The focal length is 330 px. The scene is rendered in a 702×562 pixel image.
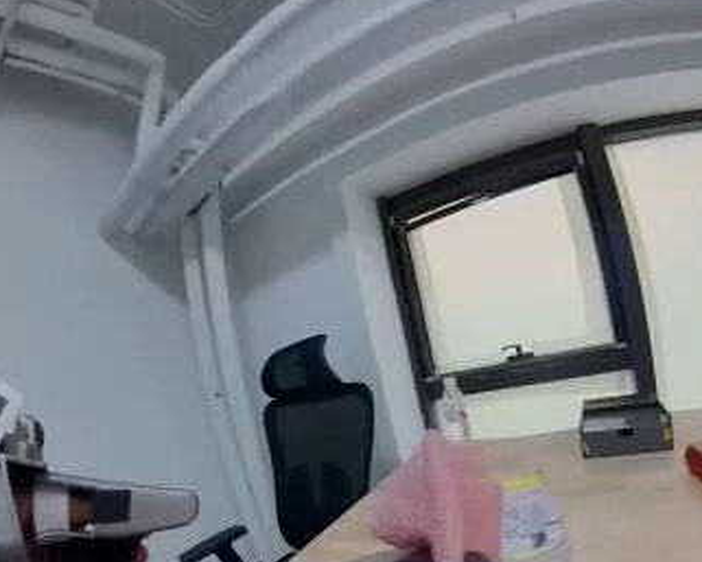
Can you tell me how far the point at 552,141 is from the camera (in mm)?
1202

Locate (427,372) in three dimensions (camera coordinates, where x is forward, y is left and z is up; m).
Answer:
(1.396, -0.330, -0.398)

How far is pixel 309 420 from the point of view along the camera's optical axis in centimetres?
101.8

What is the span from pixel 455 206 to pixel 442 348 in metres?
0.64

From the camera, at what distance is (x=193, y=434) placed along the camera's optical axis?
1.64 m

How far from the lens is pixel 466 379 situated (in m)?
1.29

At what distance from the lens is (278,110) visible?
1.24m

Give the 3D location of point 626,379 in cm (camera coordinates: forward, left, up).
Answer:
(91.5, -101.8, -31.0)

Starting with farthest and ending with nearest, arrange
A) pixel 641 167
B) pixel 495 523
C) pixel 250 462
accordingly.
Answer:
1. pixel 250 462
2. pixel 641 167
3. pixel 495 523

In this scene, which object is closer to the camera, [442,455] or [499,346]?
[442,455]

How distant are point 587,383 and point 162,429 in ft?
6.53

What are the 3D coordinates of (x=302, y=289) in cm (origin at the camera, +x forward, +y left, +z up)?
(149.2, 20.7, -3.5)

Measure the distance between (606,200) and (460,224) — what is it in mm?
618

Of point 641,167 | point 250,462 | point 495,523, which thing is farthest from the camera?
point 250,462

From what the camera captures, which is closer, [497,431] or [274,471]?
[274,471]

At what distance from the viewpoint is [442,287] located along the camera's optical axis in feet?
4.84

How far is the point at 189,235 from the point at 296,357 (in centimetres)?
99.4

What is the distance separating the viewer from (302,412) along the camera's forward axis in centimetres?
105.1

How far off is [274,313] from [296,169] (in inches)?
25.78

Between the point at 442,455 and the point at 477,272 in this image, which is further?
the point at 477,272

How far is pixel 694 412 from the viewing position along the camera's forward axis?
50.9cm

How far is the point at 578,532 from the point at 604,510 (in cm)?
7.1

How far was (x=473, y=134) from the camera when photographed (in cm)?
118.6
